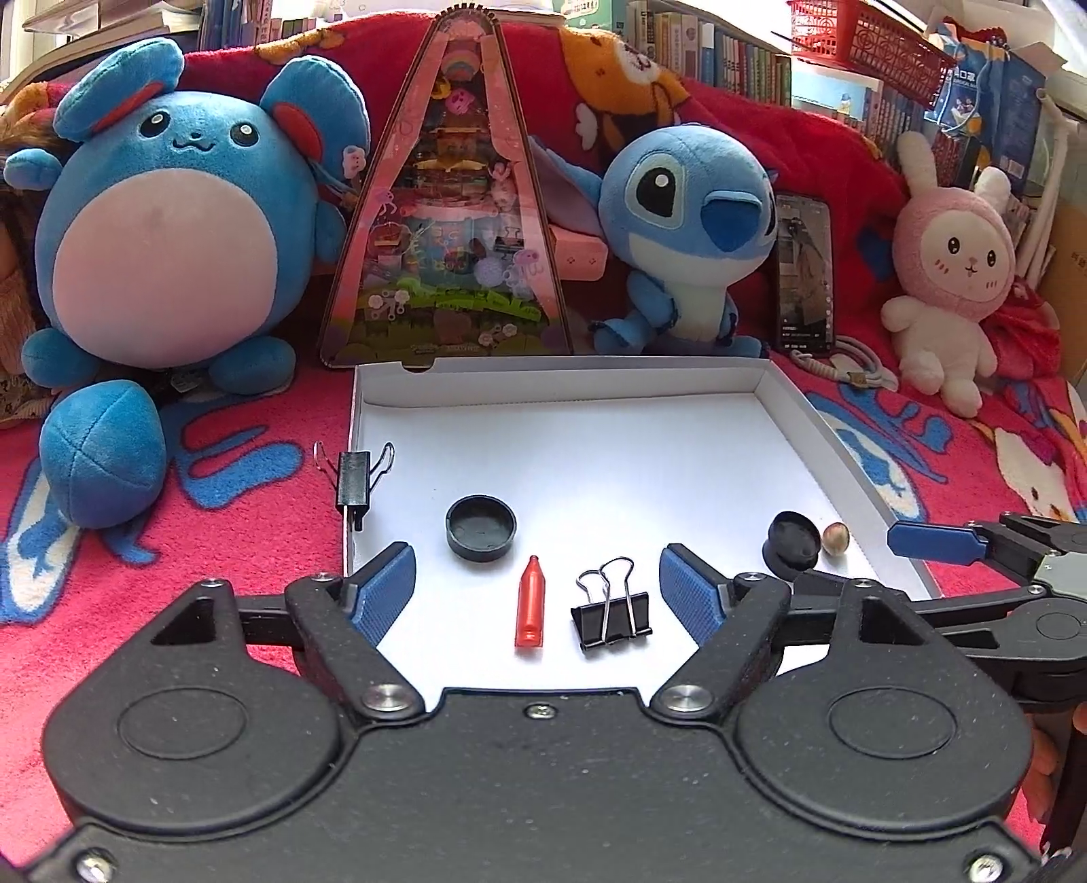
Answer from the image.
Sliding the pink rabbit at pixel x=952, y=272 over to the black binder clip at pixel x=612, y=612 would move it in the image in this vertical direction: down.
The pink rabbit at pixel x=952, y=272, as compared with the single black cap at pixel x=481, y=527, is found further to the right in the image.
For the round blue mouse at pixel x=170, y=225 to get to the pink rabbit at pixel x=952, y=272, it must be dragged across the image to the right.
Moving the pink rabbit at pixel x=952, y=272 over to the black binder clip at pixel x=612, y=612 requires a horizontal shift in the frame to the left.
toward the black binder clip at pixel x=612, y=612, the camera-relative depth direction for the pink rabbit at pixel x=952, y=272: closer
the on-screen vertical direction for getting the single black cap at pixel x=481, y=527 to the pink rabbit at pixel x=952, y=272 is up
